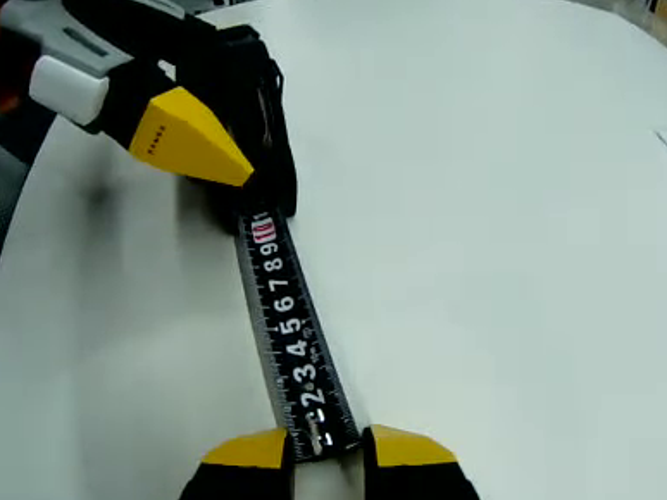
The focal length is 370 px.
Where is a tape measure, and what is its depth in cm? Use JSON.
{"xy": [304, 383], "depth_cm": 12.2}
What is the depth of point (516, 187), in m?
0.194
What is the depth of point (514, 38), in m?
0.336
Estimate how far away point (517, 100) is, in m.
0.250
